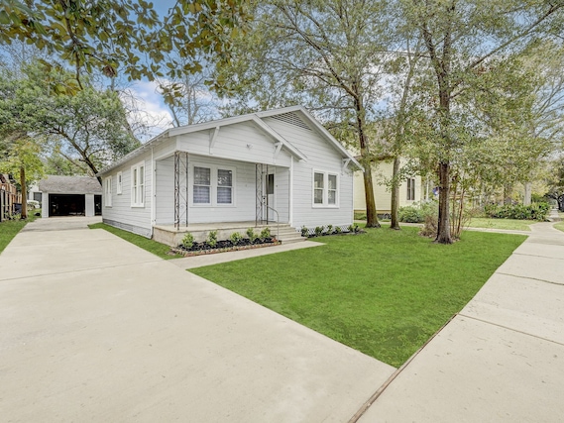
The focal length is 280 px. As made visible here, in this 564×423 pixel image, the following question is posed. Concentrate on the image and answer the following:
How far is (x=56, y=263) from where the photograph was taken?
600cm

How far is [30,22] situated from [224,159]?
345 inches

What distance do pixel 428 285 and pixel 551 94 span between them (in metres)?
29.3

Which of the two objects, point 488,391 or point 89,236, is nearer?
point 488,391

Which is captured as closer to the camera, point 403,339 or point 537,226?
point 403,339

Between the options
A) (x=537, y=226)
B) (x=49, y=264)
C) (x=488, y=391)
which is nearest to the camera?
(x=488, y=391)

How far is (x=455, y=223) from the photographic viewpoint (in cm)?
1090

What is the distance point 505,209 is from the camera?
70.6 ft

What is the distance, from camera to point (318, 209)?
38.7ft

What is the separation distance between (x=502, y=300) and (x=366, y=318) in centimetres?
224

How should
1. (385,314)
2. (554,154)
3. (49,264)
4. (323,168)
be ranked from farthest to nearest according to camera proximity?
(554,154) → (323,168) → (49,264) → (385,314)

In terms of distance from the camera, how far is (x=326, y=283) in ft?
15.6

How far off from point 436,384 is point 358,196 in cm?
2106

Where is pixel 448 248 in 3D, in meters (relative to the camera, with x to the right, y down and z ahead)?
(5.12, 1.13, 8.53)

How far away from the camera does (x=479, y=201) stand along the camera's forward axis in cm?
1378

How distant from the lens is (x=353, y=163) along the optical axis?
42.5 ft

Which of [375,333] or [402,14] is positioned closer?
[375,333]

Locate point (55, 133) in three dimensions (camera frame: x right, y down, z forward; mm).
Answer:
(-13328, -4600, 16634)

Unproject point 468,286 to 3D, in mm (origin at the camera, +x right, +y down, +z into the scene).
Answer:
(3128, 1264, 4650)

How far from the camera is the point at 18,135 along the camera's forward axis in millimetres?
16236

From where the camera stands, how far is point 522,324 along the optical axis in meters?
3.15

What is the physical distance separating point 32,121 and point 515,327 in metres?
21.1

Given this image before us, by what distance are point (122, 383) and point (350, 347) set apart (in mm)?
1911
